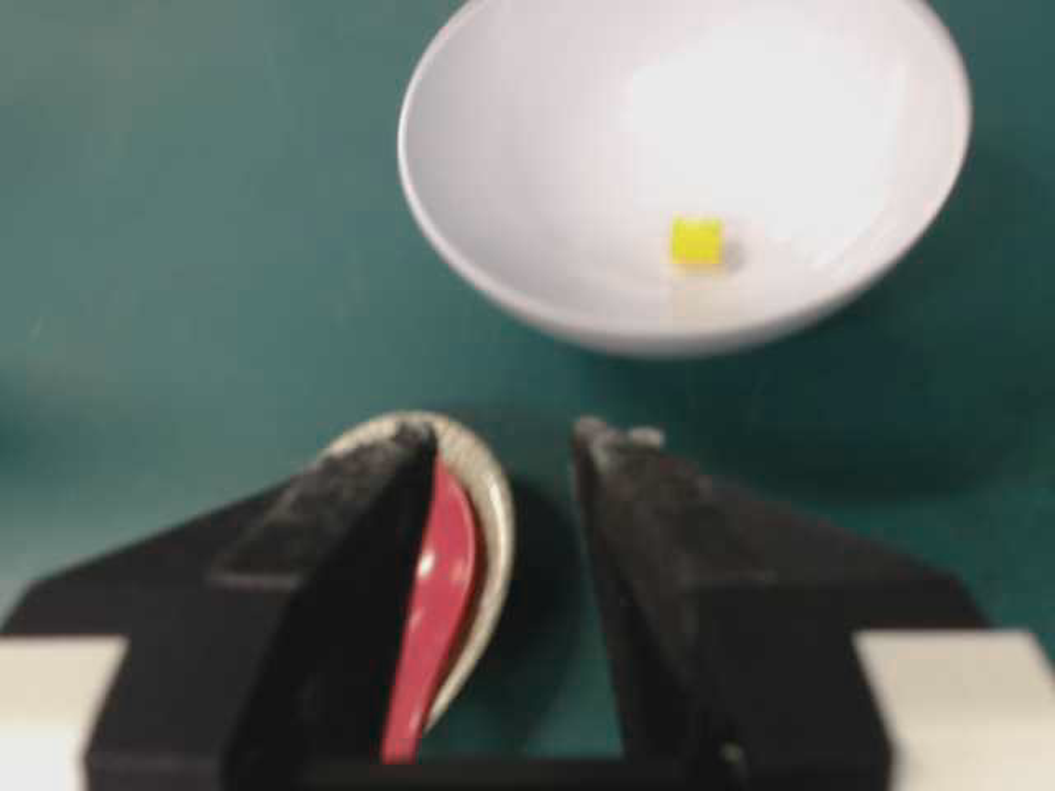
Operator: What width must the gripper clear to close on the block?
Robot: 1.6 cm.
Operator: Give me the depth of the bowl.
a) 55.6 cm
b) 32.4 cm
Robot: b)
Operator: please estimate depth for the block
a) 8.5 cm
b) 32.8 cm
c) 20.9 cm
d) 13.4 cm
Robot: b)
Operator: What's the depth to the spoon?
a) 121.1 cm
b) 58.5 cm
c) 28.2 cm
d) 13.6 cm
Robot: c)
